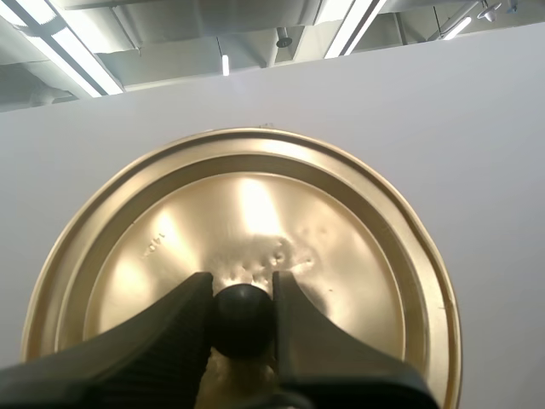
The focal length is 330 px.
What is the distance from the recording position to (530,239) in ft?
1.24

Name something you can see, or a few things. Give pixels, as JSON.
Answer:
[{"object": "gold lid", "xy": [255, 204]}]

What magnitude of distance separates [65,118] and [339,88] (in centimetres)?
29.4

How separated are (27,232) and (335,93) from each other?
34.2 cm

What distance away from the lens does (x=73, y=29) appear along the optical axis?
6.670ft

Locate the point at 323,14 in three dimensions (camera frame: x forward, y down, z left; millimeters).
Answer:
(2607, -1498, -353)

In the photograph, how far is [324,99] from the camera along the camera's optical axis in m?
0.37

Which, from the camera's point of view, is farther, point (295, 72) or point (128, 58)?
point (128, 58)

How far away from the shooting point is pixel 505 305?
37.1 centimetres

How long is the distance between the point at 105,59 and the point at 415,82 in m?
3.09

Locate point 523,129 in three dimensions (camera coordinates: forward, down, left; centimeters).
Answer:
(39.1, -8.9, -29.2)

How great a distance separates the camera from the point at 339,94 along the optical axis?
1.230 ft

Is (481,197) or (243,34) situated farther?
(243,34)

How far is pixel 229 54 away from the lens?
9.603 feet

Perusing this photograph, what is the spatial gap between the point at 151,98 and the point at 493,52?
415 millimetres

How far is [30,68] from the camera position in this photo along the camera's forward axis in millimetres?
2517

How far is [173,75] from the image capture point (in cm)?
286.2

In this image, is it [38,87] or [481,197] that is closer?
[481,197]
